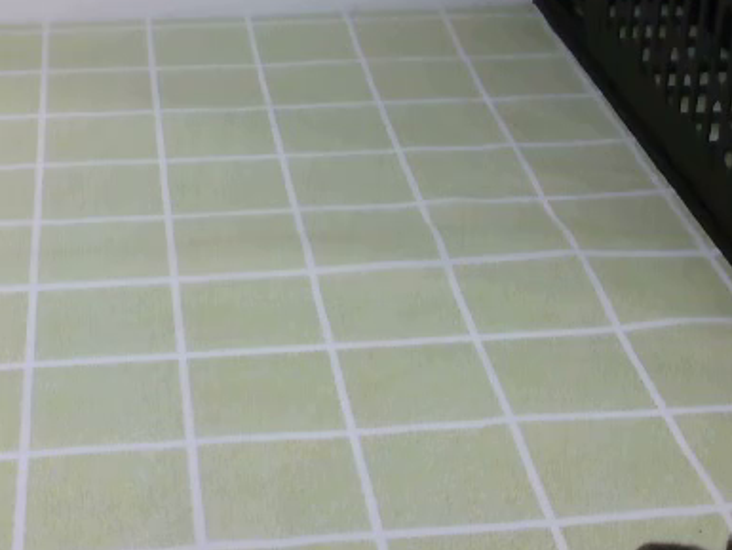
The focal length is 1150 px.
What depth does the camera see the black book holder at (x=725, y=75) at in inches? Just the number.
17.6
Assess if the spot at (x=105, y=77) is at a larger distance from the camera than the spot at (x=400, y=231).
Yes.
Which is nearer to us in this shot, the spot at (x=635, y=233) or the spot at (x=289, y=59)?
spot at (x=635, y=233)
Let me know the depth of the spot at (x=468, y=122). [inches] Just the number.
20.5
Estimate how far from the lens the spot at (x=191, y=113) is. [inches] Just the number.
20.1
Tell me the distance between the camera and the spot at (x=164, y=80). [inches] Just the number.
21.1
